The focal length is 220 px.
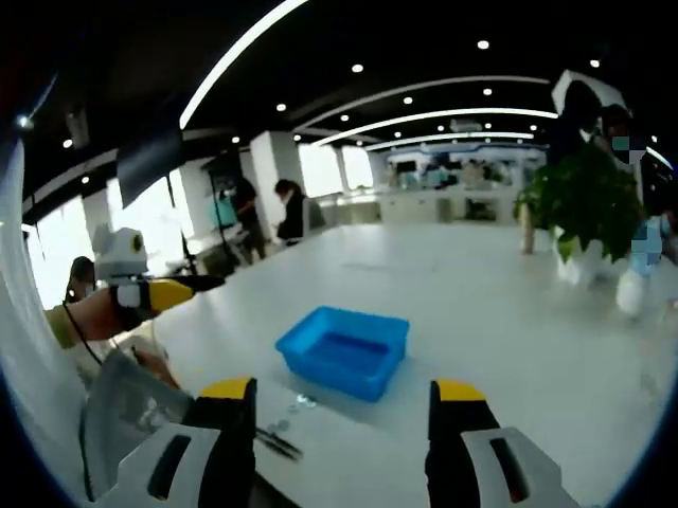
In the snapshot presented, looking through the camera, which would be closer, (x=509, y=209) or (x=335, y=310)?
(x=335, y=310)

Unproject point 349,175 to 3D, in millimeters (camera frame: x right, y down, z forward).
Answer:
(168, -2173, 4755)

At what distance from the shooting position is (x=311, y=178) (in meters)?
4.473

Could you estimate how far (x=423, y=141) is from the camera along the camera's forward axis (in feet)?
13.743

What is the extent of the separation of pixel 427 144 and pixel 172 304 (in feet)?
17.699

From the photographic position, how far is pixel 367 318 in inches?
13.69

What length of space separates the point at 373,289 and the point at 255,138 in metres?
4.106

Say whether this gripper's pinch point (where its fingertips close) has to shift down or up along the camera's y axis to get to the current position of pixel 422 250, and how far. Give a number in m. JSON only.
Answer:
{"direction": "up", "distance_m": 0.136}

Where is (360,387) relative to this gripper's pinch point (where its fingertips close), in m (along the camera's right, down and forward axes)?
(0.019, 0.077, 0.116)

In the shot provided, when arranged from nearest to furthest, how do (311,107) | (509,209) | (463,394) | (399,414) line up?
(463,394) → (399,414) → (509,209) → (311,107)

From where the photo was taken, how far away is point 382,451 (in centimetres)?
18.2

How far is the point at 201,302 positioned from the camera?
657 millimetres

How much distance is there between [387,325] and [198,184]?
14.353 ft

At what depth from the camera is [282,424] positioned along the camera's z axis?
0.763 feet

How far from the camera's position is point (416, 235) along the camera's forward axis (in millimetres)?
938

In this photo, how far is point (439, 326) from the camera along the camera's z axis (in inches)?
14.41

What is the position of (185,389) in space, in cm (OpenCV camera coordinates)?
(-27.4, 20.9, 28.5)

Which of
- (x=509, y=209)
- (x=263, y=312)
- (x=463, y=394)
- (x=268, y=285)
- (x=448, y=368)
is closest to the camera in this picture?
(x=463, y=394)

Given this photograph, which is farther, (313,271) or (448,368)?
(313,271)

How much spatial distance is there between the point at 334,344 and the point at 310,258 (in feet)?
1.802

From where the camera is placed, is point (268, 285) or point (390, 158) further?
point (390, 158)

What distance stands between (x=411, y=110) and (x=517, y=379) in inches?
186.43

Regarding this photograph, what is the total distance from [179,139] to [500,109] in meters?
4.696

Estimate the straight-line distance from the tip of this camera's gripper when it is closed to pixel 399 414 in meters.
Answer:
0.164

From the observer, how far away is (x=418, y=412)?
0.222 m

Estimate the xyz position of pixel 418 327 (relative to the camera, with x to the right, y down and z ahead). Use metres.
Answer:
(0.138, 0.101, 0.378)

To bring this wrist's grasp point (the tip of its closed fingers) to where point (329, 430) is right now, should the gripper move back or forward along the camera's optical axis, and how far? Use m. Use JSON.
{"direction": "forward", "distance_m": 0.095}
